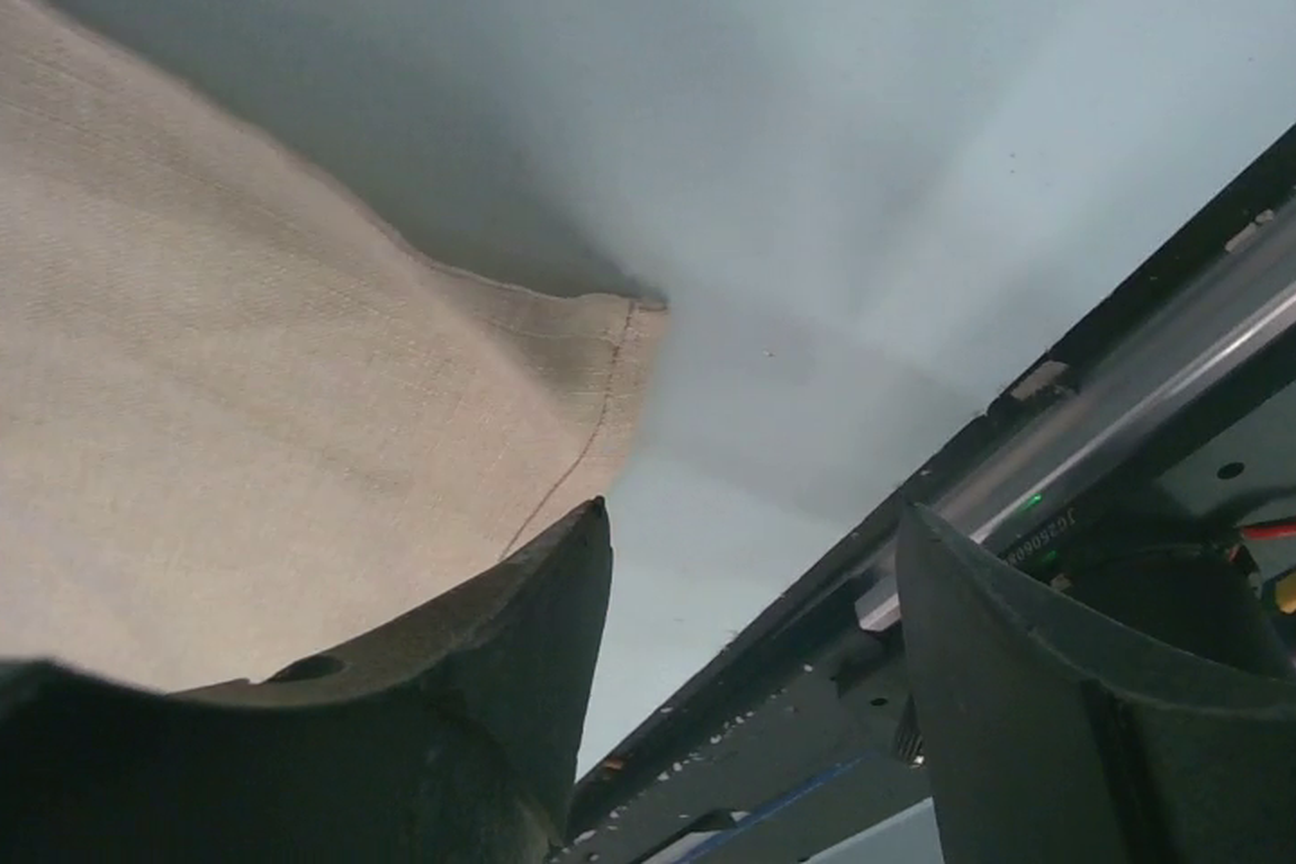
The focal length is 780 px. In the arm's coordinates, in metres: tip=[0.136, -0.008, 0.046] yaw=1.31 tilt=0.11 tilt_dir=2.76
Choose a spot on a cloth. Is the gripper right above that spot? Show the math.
Cloth: at (306, 414)
Going straight down, the gripper lands at: (751, 388)
Offset right in the picture ≈ -0.101 m
Offset up in the picture ≈ -0.005 m
Picture right, in the arm's axes = (cos(yaw), sin(yaw)) = (cos(1.31), sin(1.31)) = (0.258, 0.966)
Picture up, in the arm's axes = (-sin(yaw), cos(yaw)) = (-0.966, 0.258)
Move = offset right · picture right + offset up · picture up = -0.101 · (0.258, 0.966) + (-0.005) · (-0.966, 0.258) = (-0.021, -0.099) m
Goal = tip + move = (0.136, -0.008) + (-0.021, -0.099) = (0.115, -0.107) m
Length of the move = √((-0.021)² + (-0.099)²) = 0.101 m
Lined up (within 0.02 m)? 0.101 ≥ 0.02, so no
